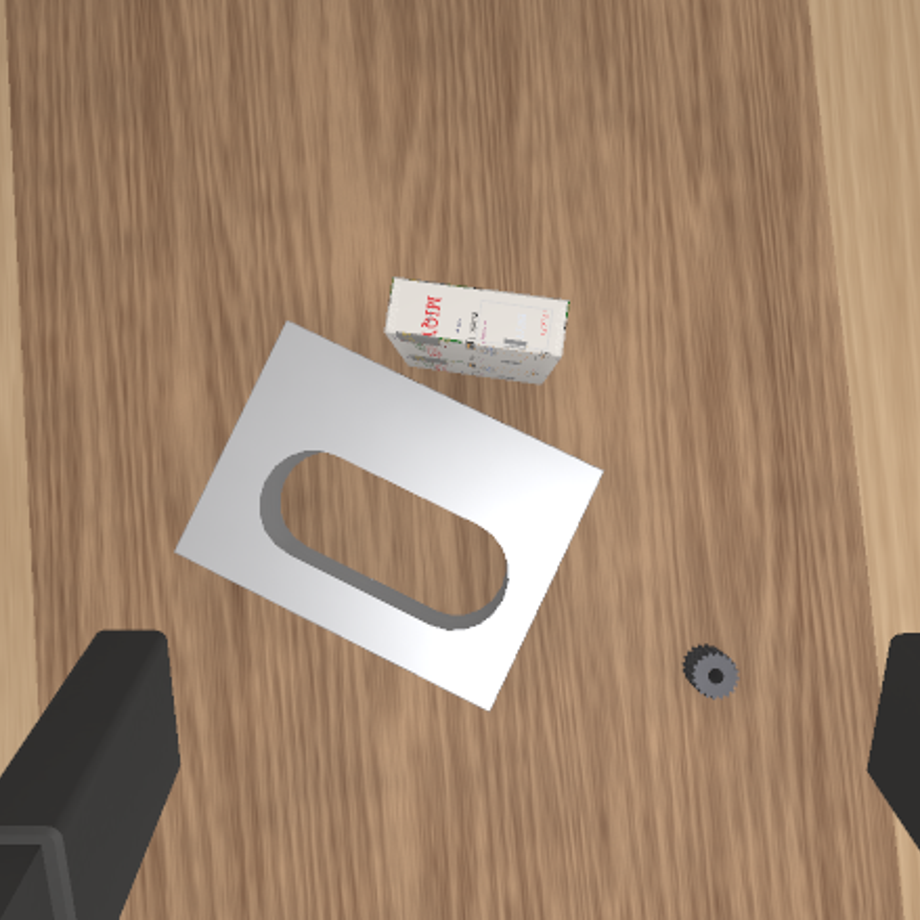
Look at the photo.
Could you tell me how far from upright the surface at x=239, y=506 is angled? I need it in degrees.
90

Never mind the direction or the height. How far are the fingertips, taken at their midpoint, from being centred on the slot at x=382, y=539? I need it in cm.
5

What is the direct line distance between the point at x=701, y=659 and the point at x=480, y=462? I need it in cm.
15

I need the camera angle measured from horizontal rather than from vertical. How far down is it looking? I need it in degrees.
89

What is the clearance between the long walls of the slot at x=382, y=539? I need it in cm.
5

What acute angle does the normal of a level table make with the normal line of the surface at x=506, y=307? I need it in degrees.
0

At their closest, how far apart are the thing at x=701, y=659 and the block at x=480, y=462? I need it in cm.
8

